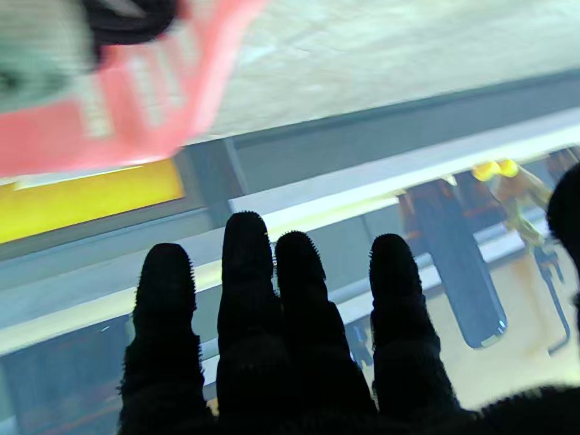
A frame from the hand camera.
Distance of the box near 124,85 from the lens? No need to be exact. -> 0.18 meters
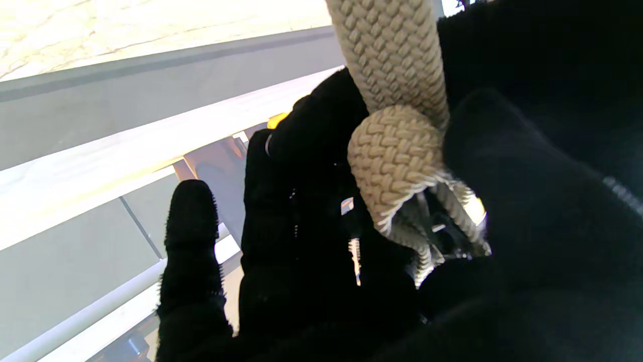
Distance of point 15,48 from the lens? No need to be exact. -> 0.23 meters
